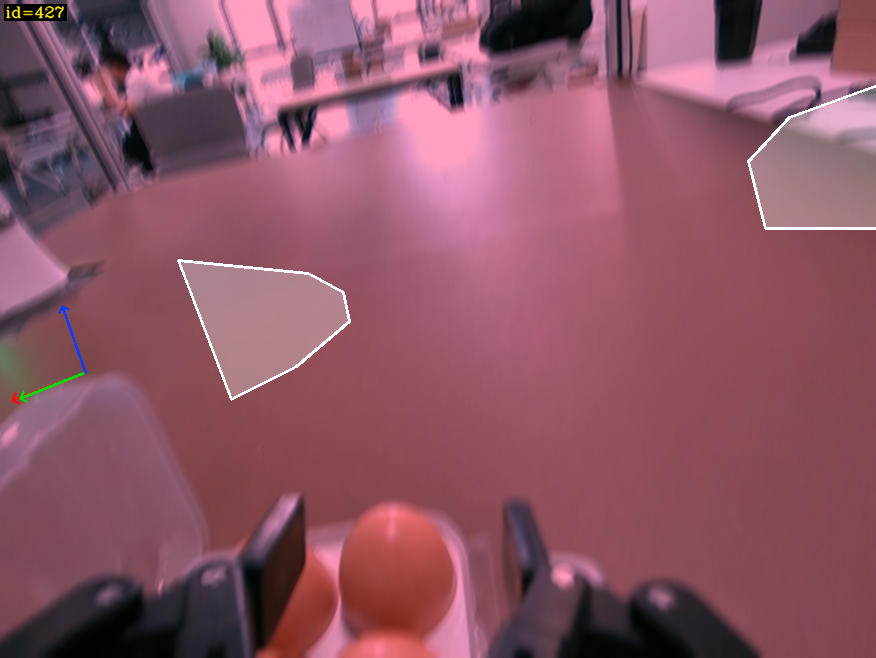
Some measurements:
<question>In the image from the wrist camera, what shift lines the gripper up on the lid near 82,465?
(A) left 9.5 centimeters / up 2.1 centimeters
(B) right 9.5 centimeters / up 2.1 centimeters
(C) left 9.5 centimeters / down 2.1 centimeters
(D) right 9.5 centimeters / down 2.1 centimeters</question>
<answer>A</answer>
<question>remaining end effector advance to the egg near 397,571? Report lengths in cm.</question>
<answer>0.6 centimeters</answer>
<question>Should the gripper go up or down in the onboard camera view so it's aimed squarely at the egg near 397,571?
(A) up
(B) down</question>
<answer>B</answer>
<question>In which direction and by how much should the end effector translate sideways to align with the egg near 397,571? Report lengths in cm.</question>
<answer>left 0.3 centimeters</answer>
